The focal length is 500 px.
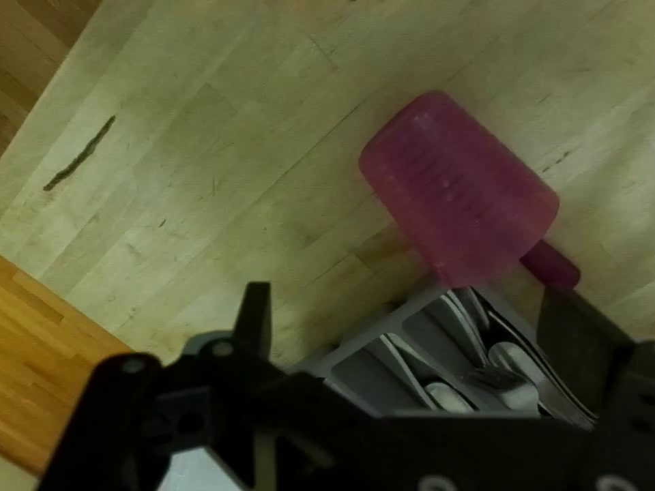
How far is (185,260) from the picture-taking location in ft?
1.175

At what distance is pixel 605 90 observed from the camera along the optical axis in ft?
0.876

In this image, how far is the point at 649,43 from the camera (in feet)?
0.831

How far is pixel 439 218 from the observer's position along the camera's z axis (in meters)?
0.242

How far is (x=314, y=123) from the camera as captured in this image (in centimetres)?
29.3

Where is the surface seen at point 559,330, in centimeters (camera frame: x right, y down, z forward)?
(6.8, 2.5, 15.0)

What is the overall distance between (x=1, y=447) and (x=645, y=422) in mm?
2824

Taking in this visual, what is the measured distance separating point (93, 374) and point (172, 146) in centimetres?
23.2

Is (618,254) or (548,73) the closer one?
(548,73)

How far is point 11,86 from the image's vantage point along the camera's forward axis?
130.0cm

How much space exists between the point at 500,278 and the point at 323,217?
0.124 metres

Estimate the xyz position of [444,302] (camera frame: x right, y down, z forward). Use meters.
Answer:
(0.076, 0.037, 0.330)

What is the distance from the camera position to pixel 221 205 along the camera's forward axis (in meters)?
0.330

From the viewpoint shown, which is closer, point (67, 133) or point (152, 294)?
point (67, 133)

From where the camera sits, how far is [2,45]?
124.2 centimetres

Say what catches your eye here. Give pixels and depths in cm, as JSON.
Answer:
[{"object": "pink-purple cup", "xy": [459, 190], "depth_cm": 23.6}, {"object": "purple spoon", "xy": [550, 266], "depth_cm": 31.8}, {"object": "worktop", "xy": [196, 177], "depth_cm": 32.1}]

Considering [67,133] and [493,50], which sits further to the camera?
[67,133]

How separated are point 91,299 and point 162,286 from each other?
64 millimetres
